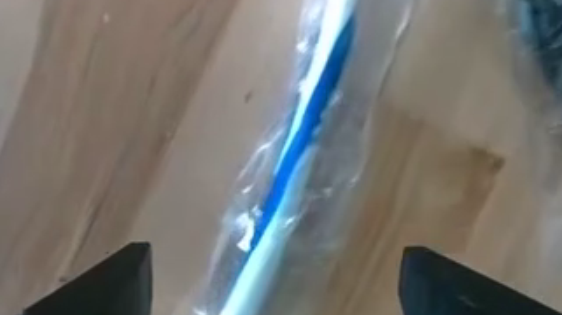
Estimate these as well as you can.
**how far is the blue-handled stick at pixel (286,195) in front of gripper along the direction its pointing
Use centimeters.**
Roughly 3.4 centimeters

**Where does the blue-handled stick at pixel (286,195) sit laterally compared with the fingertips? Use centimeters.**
Right: 0.5 centimeters

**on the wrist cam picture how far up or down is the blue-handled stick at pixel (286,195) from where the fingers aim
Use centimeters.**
Up: 0.4 centimeters

